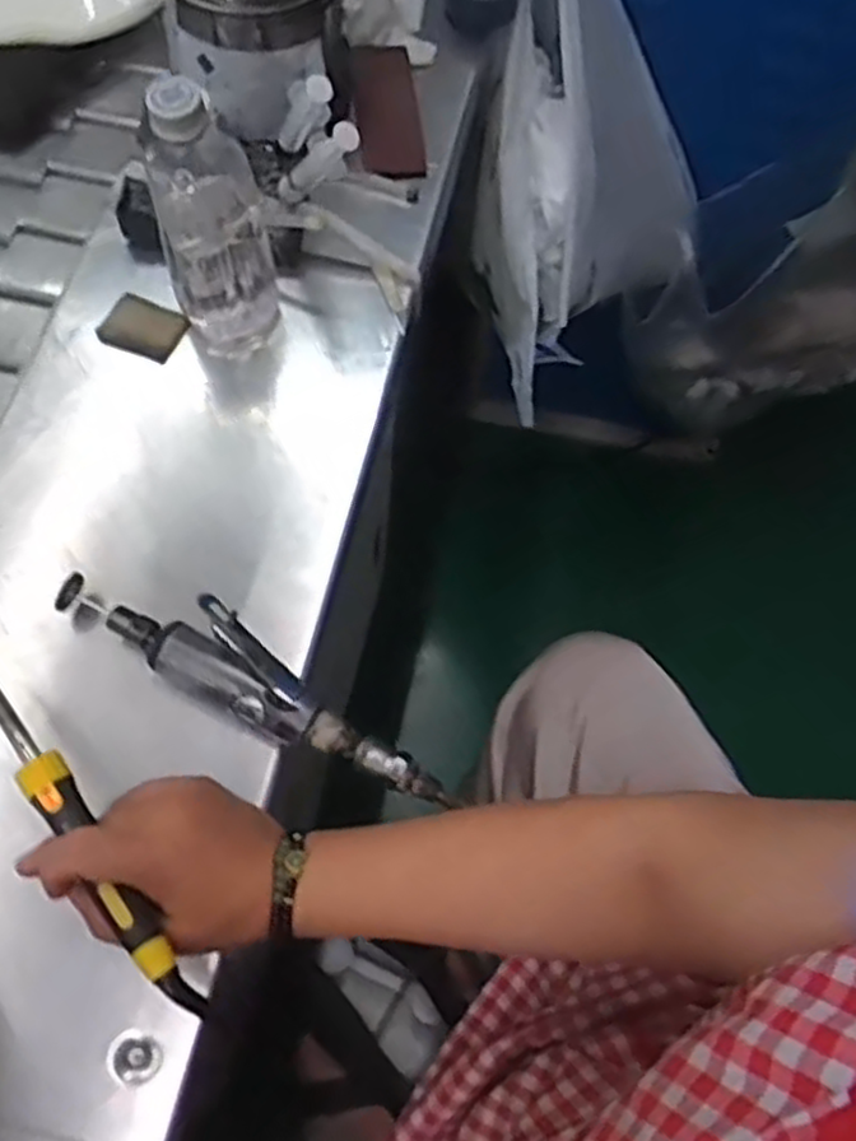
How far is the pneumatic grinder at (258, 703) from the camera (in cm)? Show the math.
Edges: (76, 571), (422, 800)
Real size ~ 23.8 cm
Size in pixels = sqrt((422 - 76)**2 + (800 - 571)**2) = 415 px
Focal length ~ 900 px
Distance from the camera = focal length * real size / size in pixels = 900 * 23.8 / 415 = 51.6 cm
